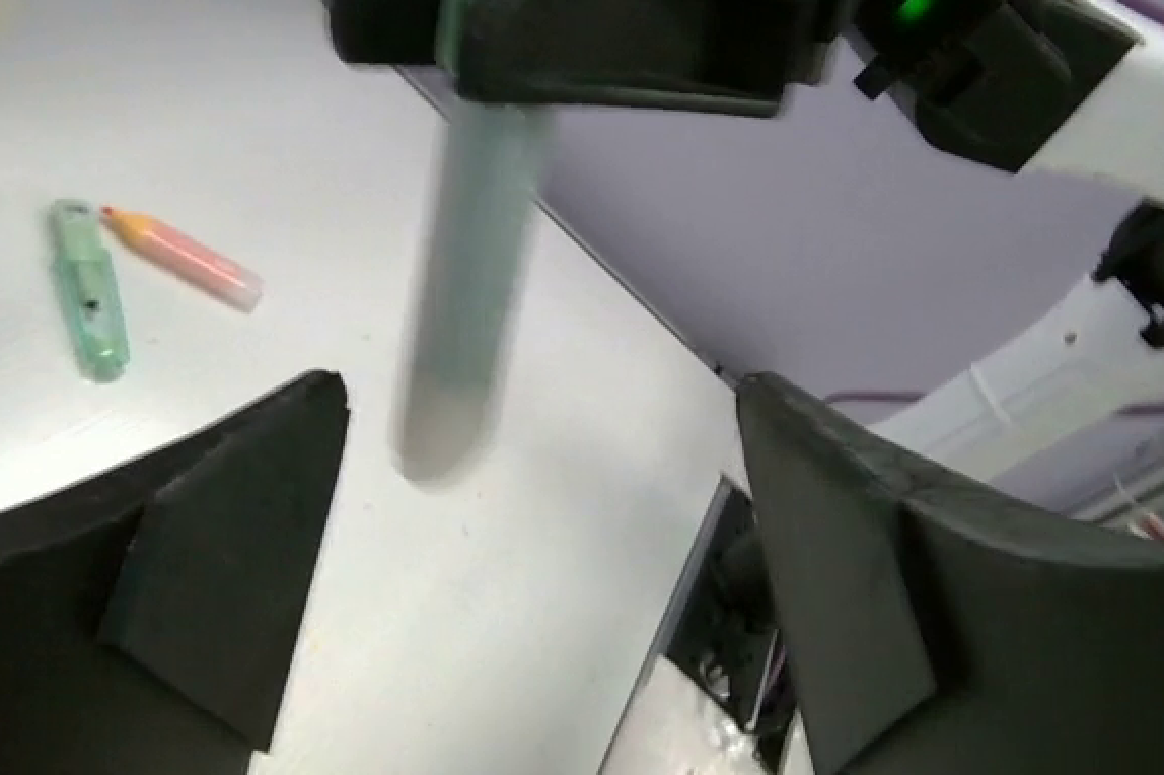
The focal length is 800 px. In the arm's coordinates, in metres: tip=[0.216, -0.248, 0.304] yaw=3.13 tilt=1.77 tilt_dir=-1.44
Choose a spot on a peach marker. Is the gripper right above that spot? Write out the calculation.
Peach marker: pixel (149, 236)
Where the gripper would land: below the image
Gap right in the image ≈ -0.125 m
Gap up in the image ≈ 0.296 m
Image right, in the arm's axes = (cos(yaw), sin(yaw)) = (cos(3.13), sin(3.13)) = (-1.000, 0.012)
Image up, in the arm's axes = (-sin(yaw), cos(yaw)) = (-0.012, -1.000)
Move = gap right × image right + gap up × image up = -0.125 × (-1.000, 0.012) + 0.296 × (-0.012, -1.000) = (0.121, -0.297) m
Goal = tip + move = (0.216, -0.248) + (0.121, -0.297) = (0.337, -0.545) m
Length of the move = √(0.121² + (-0.297)²) = 0.321 m
Lined up (within 0.02 m)? 0.321 ≥ 0.02, so no
